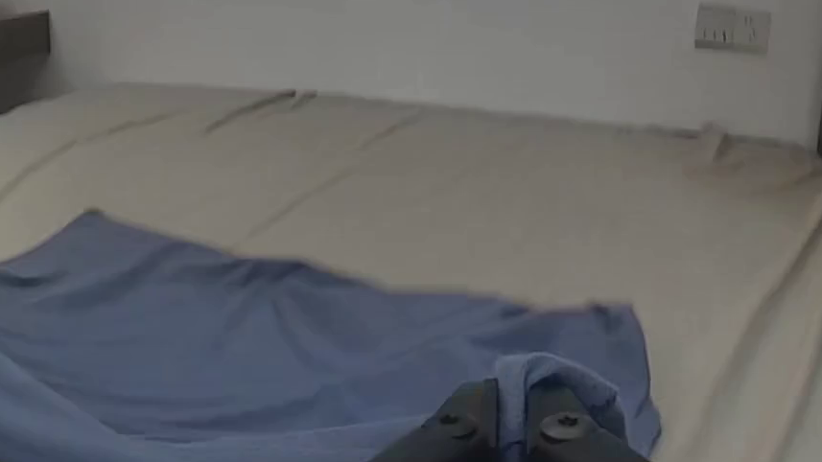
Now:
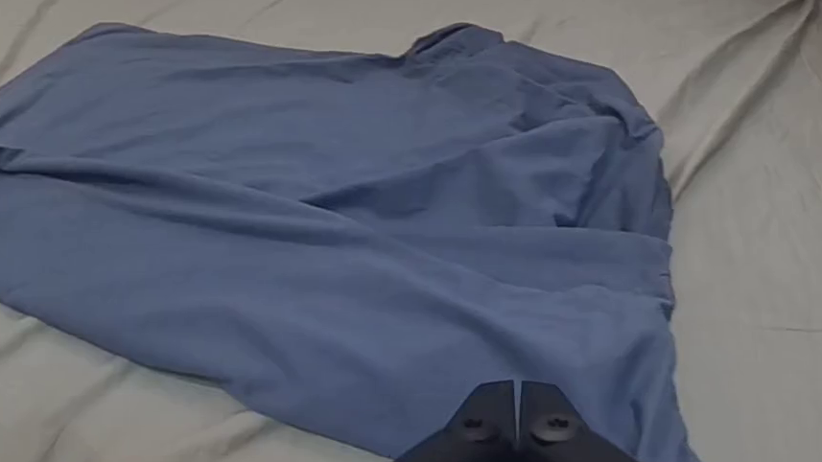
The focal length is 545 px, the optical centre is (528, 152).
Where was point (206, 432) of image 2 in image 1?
out of view
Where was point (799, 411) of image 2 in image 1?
out of view
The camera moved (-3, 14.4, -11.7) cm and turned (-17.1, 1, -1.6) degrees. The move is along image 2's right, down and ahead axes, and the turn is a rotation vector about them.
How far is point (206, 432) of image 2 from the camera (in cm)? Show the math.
In image 1: out of view, so can't triangulate
Depth ≈ 20.4 cm
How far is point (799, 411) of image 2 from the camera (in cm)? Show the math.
In image 1: out of view, so can't triangulate
Depth ≈ 25.0 cm
